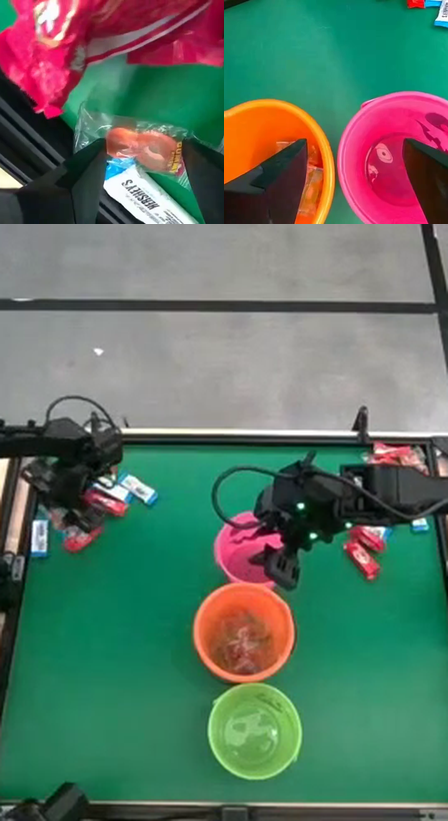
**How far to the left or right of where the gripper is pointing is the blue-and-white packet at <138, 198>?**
Something like 0.2 inches left.

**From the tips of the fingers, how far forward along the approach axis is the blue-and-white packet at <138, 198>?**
I'd say 0.5 inches.

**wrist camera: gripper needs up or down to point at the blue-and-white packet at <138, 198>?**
Move the hand down.

